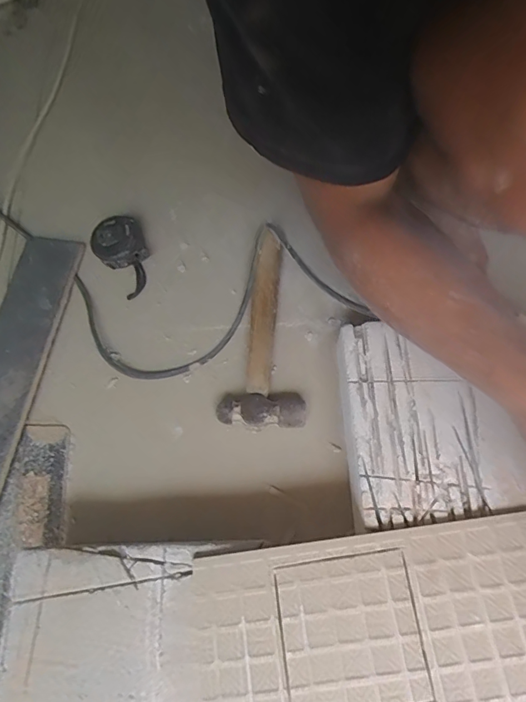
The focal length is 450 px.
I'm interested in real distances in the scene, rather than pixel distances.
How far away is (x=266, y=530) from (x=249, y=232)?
0.373 m

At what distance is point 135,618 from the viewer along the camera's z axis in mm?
375

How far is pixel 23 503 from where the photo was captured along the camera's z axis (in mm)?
477

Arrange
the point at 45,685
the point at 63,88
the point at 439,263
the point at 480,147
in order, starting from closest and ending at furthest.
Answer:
the point at 480,147 → the point at 439,263 → the point at 45,685 → the point at 63,88

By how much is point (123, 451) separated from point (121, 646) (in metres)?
0.190

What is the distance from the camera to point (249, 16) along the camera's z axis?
0.217 m

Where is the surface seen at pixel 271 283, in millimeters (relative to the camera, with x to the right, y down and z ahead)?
(10, -82, 547)

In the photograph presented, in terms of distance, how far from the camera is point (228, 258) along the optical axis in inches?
22.97

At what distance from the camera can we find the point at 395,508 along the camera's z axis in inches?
15.86

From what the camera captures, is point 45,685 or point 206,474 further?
point 206,474

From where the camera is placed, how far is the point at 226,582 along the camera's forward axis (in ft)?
1.242

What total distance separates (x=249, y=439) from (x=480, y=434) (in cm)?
23.4

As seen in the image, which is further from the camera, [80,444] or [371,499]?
[80,444]

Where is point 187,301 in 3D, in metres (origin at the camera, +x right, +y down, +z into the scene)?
(-0.095, -0.062, 0.560)

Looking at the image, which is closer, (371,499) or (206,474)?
(371,499)

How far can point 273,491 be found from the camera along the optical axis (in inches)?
18.83

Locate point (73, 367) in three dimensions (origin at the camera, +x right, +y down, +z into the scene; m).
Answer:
(-0.223, 0.019, 0.526)

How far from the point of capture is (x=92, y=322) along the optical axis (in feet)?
1.798

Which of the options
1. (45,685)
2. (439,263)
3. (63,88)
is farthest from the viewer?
(63,88)

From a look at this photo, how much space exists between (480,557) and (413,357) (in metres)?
0.186

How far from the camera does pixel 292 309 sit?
1.810 ft

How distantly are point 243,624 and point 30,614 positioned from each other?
181mm

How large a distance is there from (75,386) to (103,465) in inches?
3.92
